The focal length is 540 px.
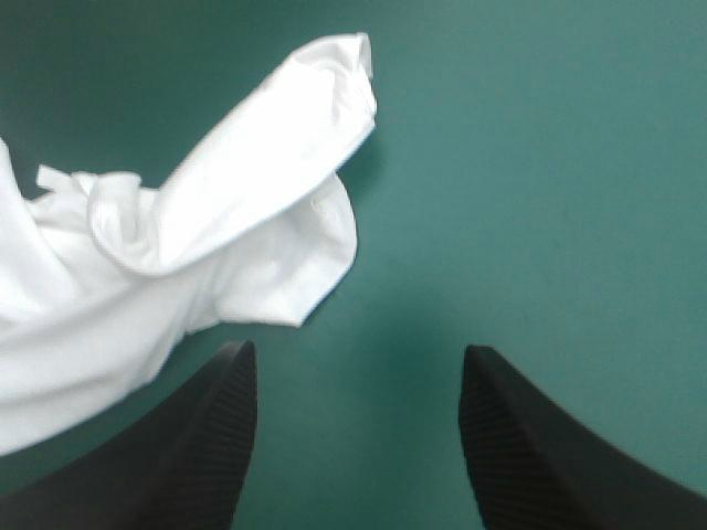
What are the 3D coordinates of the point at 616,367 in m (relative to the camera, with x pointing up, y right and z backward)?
(-0.067, 0.138, -0.287)

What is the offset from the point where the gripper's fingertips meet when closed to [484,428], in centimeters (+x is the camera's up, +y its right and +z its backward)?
(-0.3, 2.3, 2.0)

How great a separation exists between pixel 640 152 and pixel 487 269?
10.5 centimetres

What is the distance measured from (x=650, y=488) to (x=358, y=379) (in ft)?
0.776

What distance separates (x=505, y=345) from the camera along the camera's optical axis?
294 mm

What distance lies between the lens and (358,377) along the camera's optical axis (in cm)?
29.9

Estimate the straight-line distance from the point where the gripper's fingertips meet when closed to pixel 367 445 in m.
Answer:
0.188

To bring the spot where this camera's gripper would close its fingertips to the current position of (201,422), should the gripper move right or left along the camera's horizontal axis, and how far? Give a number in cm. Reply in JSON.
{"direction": "left", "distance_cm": 2.5}

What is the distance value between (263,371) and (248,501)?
0.224ft

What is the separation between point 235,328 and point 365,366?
2.99 inches

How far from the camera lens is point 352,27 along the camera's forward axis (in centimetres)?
33.0

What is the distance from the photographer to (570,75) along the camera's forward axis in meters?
0.311

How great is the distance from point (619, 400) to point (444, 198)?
5.47 inches

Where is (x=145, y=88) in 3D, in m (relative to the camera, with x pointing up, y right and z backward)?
(0.092, -0.127, -0.337)

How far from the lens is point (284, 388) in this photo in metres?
0.302

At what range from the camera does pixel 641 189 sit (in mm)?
298

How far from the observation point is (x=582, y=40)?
0.314 metres

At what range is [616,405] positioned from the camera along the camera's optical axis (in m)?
0.285

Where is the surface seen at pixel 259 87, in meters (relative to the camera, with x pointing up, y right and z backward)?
(0.085, -0.052, -0.306)

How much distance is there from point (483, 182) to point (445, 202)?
0.93 inches

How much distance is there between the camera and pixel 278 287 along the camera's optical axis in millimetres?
306

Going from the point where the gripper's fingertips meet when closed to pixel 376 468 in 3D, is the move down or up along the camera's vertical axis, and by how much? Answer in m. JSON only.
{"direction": "down", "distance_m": 0.090}
